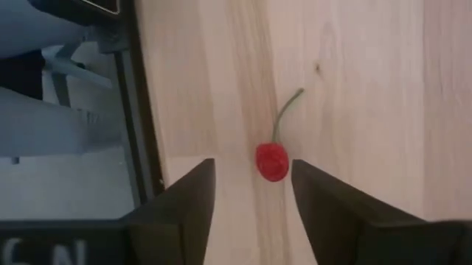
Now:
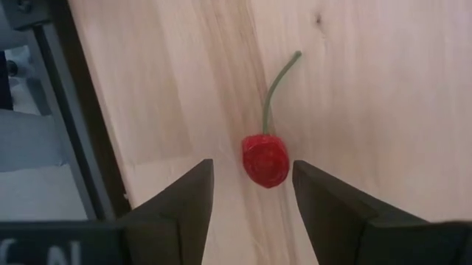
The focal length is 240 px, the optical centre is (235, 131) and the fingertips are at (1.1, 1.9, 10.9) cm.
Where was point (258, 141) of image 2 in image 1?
[268, 148]
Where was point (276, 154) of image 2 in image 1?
[280, 157]
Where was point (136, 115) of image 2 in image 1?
[179, 123]
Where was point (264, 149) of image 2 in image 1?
[272, 154]
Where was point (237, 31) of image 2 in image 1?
[260, 69]
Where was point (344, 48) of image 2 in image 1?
[333, 88]
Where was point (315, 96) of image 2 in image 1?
[311, 118]
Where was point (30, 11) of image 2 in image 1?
[116, 42]
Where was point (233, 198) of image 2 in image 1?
[245, 188]
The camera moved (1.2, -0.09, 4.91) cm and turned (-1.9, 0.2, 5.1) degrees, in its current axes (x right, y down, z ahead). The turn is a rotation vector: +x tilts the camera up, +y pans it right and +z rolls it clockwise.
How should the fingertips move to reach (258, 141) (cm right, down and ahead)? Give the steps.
Same point in image 1: (268, 148)
Lens distortion: small, but the shift is too small to rely on once the turn is undone
Depth by eye ≈ 11.4 cm
Right of the camera = (x − centre x) × depth ÷ focal length = (258 − 235) × 11.4 ÷ 240 = 1.1 cm
Down from the camera = (y − centre y) × depth ÷ focal length = (141 − 131) × 11.4 ÷ 240 = 0.5 cm
From the fingertips = (right, down, depth) − fingertips = (1.1, 0.5, 11.4) − (1.1, 1.9, 10.9) = (0.0, -1.4, 0.5) cm
Between the fingers? maybe
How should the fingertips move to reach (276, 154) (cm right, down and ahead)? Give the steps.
Same point in image 1: (280, 157)
Lens distortion: small
Without the rotation = (280, 157) rotated by (1.9, -0.2, -5.1) degrees = (281, 145)
Parallax in y = 145 − 154 = -9 px, too small to triangulate
Depth by eye ≈ 11.2 cm
Right of the camera = (x − centre x) × depth ÷ focal length = (276 − 235) × 11.2 ÷ 240 = 1.9 cm
Down from the camera = (y − centre y) × depth ÷ focal length = (154 − 131) × 11.2 ÷ 240 = 1.1 cm
From the fingertips = (right, down, depth) − fingertips = (1.9, 1.1, 11.2) − (1.1, 1.9, 10.9) = (0.8, -0.8, 0.3) cm
Between the fingers? maybe
